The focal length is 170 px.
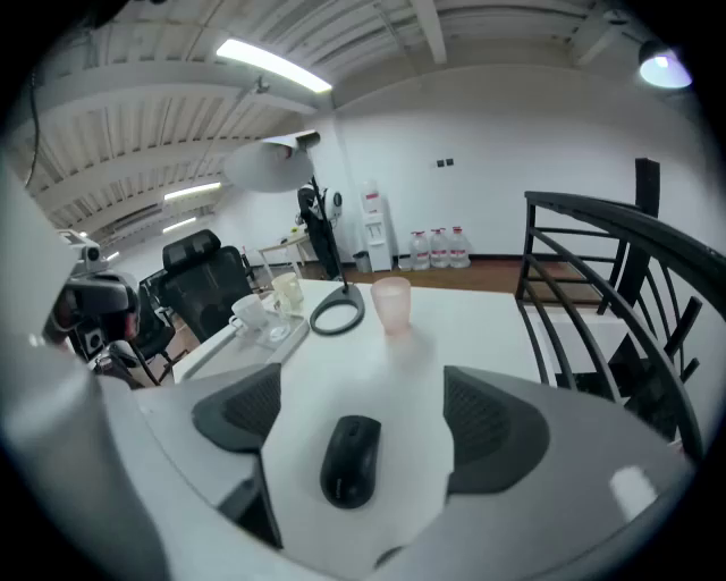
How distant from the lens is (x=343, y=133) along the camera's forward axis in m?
1.941

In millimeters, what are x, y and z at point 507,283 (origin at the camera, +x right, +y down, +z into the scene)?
(1507, -28, 1458)

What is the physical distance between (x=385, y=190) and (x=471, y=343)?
229.8 centimetres

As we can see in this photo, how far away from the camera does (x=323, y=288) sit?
61.1 cm

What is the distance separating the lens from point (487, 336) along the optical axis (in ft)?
0.909

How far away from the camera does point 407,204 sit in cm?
207.6

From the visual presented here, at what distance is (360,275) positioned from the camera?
2421 mm

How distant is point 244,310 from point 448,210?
227.8 cm

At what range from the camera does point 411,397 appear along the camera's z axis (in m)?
0.221

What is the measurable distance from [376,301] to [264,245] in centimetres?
414.5

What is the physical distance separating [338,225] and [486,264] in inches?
84.23

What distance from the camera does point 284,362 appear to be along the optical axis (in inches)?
12.95

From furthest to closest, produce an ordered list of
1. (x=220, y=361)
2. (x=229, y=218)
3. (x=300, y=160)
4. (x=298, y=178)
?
(x=229, y=218) → (x=220, y=361) → (x=298, y=178) → (x=300, y=160)

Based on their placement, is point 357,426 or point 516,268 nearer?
point 357,426

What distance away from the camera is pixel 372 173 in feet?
6.767

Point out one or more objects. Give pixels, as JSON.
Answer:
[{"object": "black computer mouse", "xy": [349, 457]}]

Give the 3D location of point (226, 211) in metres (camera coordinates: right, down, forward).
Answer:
(-3.746, -2.053, 3.791)

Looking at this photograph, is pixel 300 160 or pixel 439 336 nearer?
pixel 300 160
